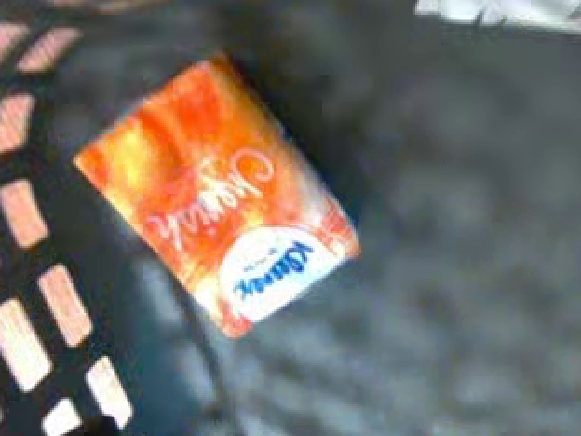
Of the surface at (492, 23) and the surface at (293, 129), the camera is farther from the surface at (293, 129).
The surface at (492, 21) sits 6.8in from the camera.
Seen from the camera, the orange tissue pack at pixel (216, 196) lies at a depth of 7.3in.
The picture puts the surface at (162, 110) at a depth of 7.1in.
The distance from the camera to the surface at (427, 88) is 7.4in.
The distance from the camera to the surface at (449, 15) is 6.9in.
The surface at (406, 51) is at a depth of 7.3in.
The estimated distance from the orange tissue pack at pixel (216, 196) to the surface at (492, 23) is 3.8in.
